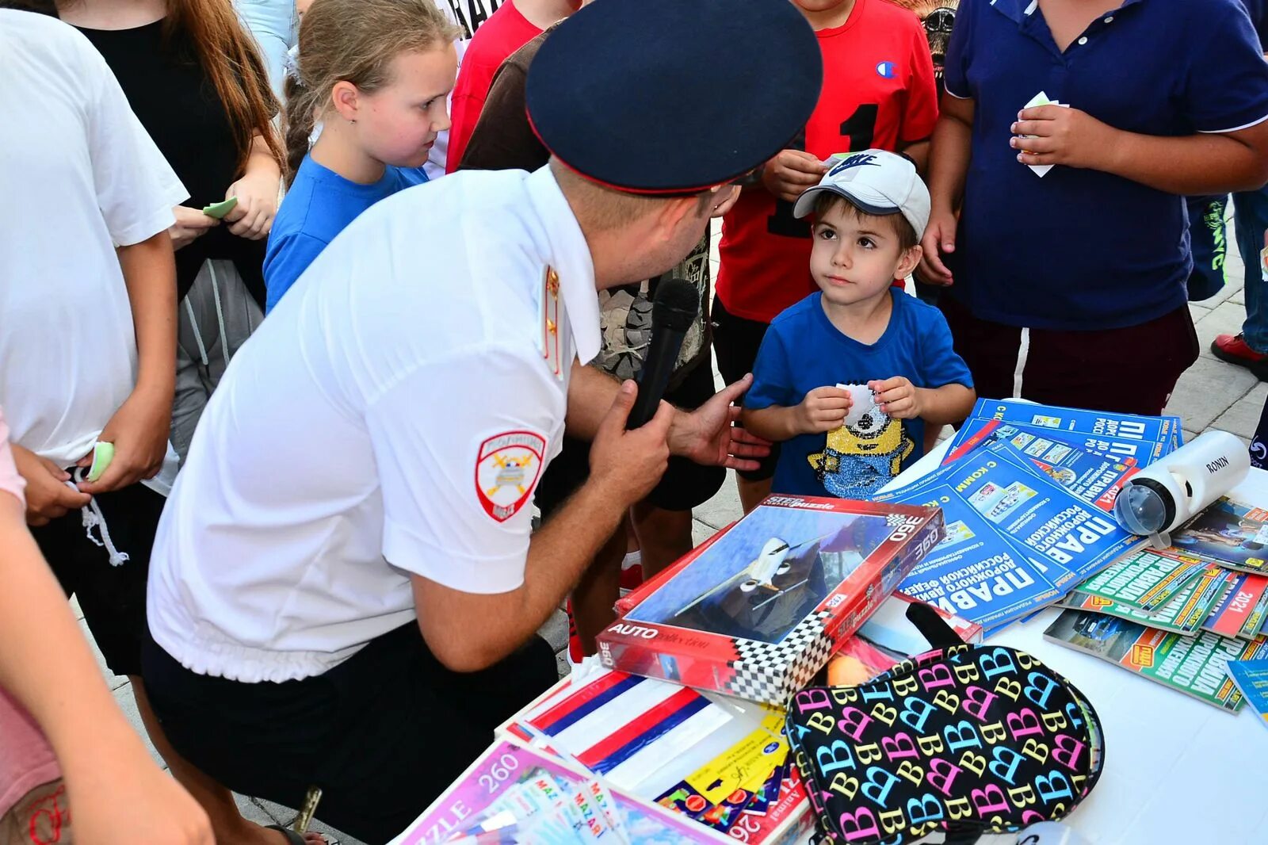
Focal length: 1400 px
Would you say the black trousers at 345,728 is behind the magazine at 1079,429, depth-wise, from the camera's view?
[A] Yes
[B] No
B
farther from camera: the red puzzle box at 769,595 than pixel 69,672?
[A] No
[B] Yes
B
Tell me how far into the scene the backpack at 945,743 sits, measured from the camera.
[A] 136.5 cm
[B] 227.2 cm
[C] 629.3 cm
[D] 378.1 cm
A
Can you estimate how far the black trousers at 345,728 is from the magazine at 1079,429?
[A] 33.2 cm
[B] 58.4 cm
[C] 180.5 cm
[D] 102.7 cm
D
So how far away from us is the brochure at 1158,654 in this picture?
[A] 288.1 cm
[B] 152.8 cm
B
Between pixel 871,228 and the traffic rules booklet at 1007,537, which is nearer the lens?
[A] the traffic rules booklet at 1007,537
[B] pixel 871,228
A
